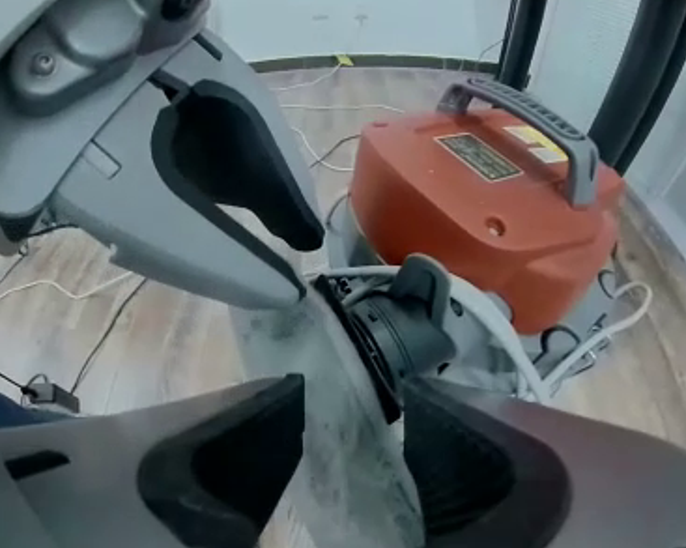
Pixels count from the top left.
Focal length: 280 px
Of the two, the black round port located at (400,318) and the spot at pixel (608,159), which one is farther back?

the spot at pixel (608,159)

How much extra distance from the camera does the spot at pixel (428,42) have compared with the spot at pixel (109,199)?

134.4 centimetres

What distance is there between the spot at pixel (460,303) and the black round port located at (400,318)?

3.4 centimetres

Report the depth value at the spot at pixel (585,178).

13.4 centimetres

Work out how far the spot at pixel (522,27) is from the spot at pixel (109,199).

90.1 centimetres

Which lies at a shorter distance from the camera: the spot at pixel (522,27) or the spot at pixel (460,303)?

the spot at pixel (460,303)

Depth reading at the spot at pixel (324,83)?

136.6 centimetres

